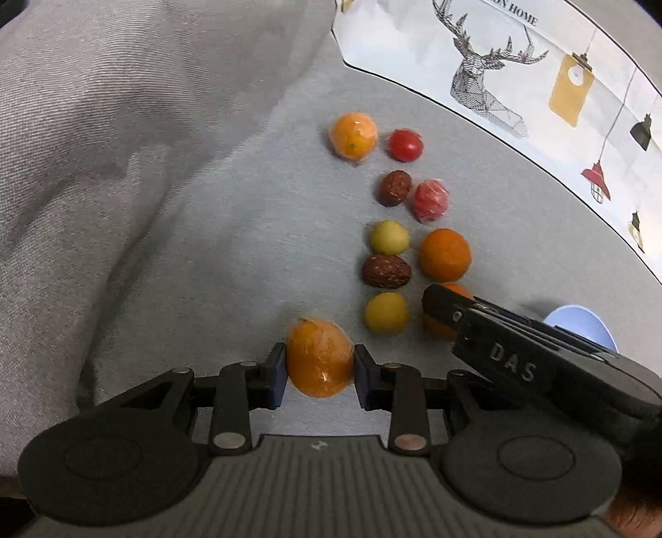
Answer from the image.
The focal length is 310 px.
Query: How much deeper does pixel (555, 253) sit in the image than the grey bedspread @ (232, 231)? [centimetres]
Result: approx. 5.6 cm
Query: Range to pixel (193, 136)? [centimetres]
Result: approx. 16.9 cm
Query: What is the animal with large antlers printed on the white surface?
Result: It is a drawing of a deer.
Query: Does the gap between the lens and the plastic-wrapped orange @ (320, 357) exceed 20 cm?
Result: no
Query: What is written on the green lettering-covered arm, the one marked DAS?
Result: The arm is black, with white DAS lettering
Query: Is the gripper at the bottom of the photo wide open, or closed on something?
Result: Closed on an orange fruit
